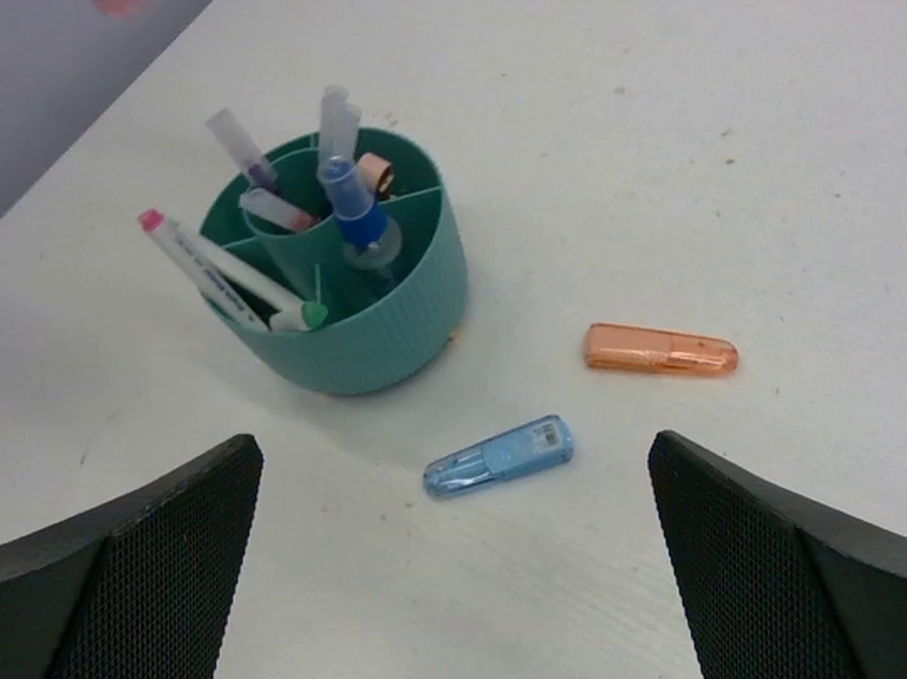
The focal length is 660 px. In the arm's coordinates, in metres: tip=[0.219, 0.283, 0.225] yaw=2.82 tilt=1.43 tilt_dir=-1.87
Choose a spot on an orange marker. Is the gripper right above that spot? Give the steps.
Orange marker: at (661, 351)
Spot straight below the gripper: (551, 613)
Error right in the image ~ 0.073 m
Error up in the image ~ 0.135 m
Image right, in the arm's axes = (cos(yaw), sin(yaw)) = (cos(2.82), sin(2.82)) = (-0.949, 0.316)
Image up, in the arm's axes = (-sin(yaw), cos(yaw)) = (-0.316, -0.949)
Move = error right * image right + error up * image up = 0.073 * (-0.949, 0.316) + 0.135 * (-0.316, -0.949) = (-0.112, -0.105) m
Target = tip + move = (0.219, 0.283) + (-0.112, -0.105) = (0.107, 0.178) m
Distance to move = sqrt((-0.112)**2 + (-0.105)**2) = 0.154 m
Lined up (within 0.02 m)? 0.154 >= 0.02, so no
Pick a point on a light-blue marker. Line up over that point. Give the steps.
Light-blue marker: at (500, 455)
Spot straight below the gripper: (551, 613)
Error right in the image ~ -0.021 m
Error up in the image ~ 0.082 m
Image right, in the arm's axes = (cos(yaw), sin(yaw)) = (cos(2.82), sin(2.82)) = (-0.949, 0.316)
Image up, in the arm's axes = (-sin(yaw), cos(yaw)) = (-0.316, -0.949)
Move = error right * image right + error up * image up = -0.021 * (-0.949, 0.316) + 0.082 * (-0.316, -0.949) = (-0.006, -0.084) m
Target = tip + move = (0.219, 0.283) + (-0.006, -0.084) = (0.213, 0.199) m
Distance to move = sqrt((-0.006)**2 + (-0.084)**2) = 0.084 m
Lined up already (within 0.02 m)? 0.084 >= 0.02, so no
